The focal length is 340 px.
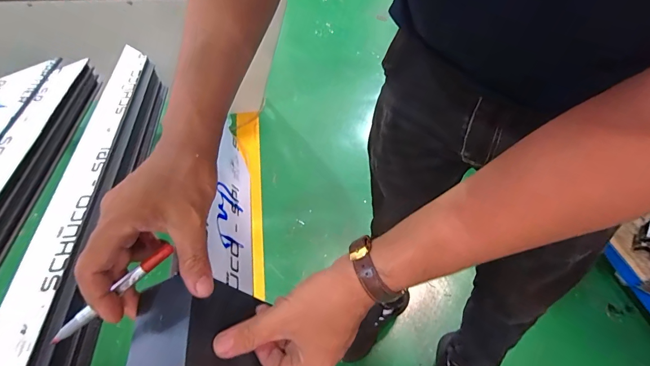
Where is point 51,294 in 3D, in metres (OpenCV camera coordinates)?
(-0.253, 0.104, 0.317)

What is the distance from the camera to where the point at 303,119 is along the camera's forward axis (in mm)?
2475

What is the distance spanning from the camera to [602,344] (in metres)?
1.069

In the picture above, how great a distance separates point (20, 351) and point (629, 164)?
1.548 ft

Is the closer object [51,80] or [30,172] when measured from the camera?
[30,172]

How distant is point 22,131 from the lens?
1.484ft

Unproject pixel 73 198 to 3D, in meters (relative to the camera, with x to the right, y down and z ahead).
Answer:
(-0.283, 0.017, 0.385)

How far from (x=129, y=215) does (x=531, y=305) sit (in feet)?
2.065

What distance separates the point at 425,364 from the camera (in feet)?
3.278

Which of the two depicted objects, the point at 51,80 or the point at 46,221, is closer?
the point at 46,221

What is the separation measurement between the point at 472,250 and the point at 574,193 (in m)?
0.074

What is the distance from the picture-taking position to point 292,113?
244.9 centimetres

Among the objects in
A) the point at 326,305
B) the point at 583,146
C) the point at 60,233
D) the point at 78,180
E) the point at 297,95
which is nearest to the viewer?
the point at 583,146

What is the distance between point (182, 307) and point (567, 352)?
1.251m

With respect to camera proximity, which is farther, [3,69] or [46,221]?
[3,69]

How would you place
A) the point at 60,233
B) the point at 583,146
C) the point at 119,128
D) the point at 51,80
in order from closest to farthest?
1. the point at 583,146
2. the point at 60,233
3. the point at 119,128
4. the point at 51,80

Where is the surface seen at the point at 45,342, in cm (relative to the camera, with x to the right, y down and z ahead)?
(-24.1, 13.8, 29.5)

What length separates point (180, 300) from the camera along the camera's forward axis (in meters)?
0.283

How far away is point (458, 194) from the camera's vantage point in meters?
0.266

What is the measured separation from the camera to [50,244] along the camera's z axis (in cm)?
34.7

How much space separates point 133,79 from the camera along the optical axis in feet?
1.768

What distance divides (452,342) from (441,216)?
77.5 centimetres

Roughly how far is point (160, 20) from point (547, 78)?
1.784 metres
